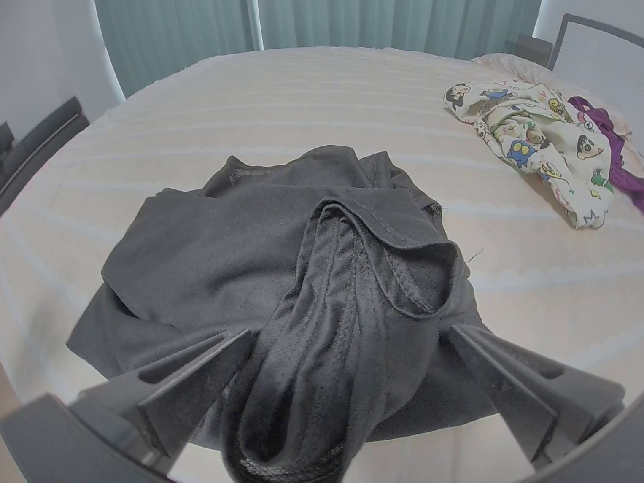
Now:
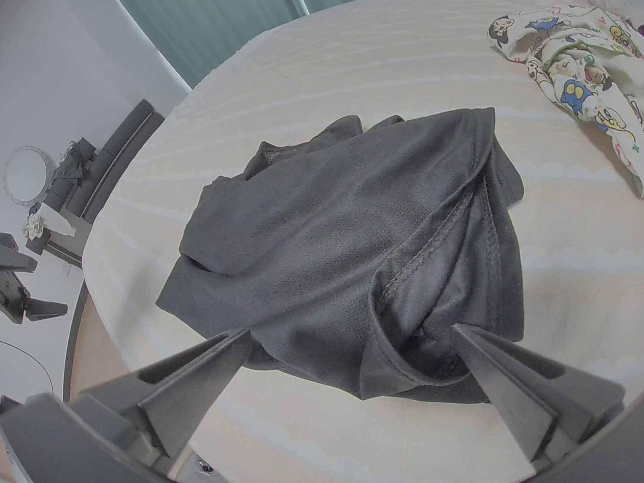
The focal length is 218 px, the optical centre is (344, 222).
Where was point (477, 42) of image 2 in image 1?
[432, 102]
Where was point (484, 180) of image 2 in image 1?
moved
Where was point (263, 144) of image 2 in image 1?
[231, 158]
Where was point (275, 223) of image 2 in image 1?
[263, 247]
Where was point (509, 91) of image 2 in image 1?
[464, 146]
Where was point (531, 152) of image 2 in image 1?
[490, 195]
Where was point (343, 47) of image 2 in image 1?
[306, 85]
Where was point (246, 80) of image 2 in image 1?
[197, 96]
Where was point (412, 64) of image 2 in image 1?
[377, 112]
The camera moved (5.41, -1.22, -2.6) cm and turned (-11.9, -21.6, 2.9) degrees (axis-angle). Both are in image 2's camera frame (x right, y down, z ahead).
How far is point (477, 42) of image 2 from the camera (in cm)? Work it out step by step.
Same point in image 1: (432, 102)
Lens distortion: too large to triangulate
Depth ≈ 26.2 cm
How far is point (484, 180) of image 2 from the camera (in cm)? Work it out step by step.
Same point in image 1: it moved, so can't triangulate
Depth ≈ 12.5 cm
